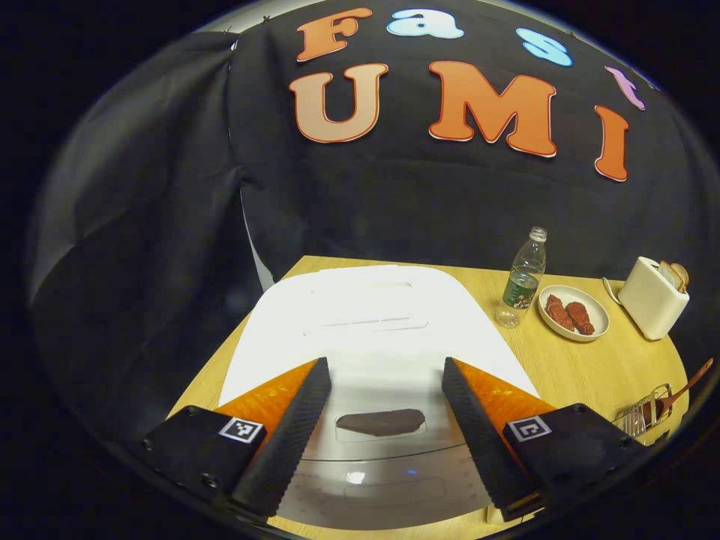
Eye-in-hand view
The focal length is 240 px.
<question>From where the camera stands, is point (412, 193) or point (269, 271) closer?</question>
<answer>point (412, 193)</answer>
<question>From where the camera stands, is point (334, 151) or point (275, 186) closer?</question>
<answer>point (334, 151)</answer>
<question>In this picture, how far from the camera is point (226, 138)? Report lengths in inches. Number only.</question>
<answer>25.5</answer>
